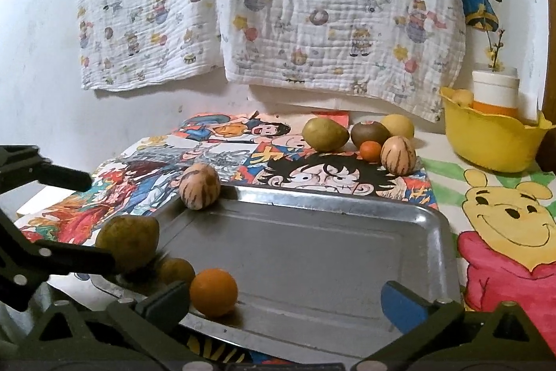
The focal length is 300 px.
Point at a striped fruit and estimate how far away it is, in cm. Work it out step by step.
Position in the image: (199, 192)
Edges: (187, 168), (211, 204)
Span in pixels = √((211 - 187)² + (204 - 168)²) = 43 px
True span ≈ 5.0 cm
Distance from the camera = focal length · true span / span in pixels = 300 · 5.0 / 43 = 34.9 cm
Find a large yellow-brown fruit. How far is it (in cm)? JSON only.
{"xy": [128, 242], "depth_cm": 21.9}
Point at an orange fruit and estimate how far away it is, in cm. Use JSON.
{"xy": [213, 292], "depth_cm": 18.5}
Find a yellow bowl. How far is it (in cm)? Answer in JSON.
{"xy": [492, 137], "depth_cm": 33.8}
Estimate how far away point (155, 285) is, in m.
0.229
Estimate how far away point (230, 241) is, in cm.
28.2
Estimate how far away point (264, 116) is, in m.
0.622
